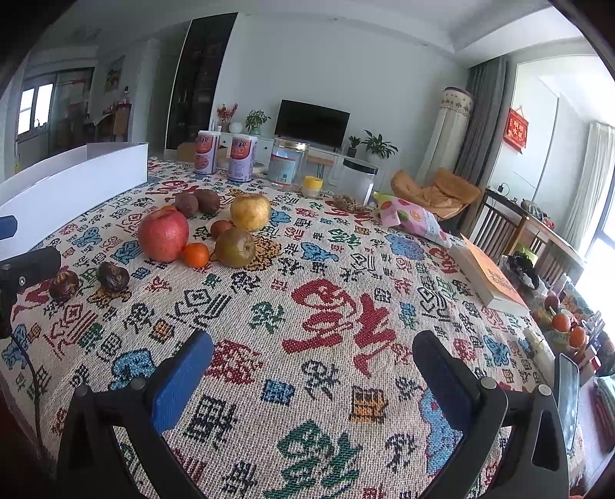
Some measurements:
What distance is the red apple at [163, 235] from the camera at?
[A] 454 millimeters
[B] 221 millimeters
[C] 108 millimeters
[B]
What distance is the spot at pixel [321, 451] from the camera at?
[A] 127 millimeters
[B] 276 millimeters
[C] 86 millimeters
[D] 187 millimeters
[A]
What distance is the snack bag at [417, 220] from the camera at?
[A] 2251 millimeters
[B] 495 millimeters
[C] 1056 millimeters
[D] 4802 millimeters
[B]
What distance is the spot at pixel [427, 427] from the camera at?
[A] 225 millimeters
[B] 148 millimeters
[B]
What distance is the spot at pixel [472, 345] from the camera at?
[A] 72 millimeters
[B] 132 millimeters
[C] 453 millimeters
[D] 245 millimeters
[D]
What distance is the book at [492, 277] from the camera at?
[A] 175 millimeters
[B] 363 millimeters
[B]
